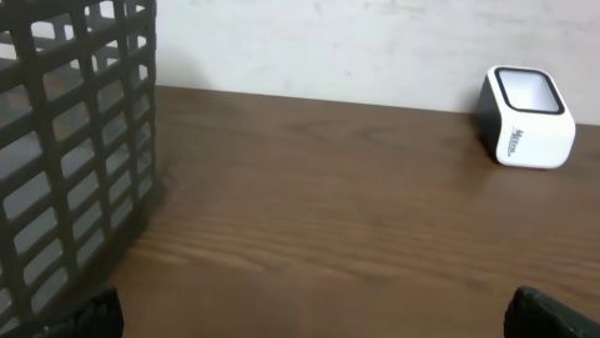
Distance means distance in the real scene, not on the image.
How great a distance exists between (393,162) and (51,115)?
35.8 cm

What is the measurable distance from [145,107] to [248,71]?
1.069 ft

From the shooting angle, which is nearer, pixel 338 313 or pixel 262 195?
pixel 338 313

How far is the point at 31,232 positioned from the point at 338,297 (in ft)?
0.656

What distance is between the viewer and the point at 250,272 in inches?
12.44

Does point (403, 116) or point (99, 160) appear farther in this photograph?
point (403, 116)

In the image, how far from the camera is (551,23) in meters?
0.524

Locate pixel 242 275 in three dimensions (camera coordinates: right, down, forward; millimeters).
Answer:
(-44, 82, 314)

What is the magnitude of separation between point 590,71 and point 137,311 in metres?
0.634

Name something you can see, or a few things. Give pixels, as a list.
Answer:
- large grey mesh basket (28, 139)

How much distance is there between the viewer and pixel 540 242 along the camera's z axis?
36.9 centimetres

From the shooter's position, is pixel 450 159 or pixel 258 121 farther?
pixel 258 121

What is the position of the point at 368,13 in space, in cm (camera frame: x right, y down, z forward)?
(9.2, -20.9, 53.6)

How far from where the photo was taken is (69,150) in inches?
8.27

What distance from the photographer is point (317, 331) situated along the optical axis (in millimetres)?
277

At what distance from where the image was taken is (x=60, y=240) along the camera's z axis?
22.4 centimetres

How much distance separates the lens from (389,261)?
336 mm

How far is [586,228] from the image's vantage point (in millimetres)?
390
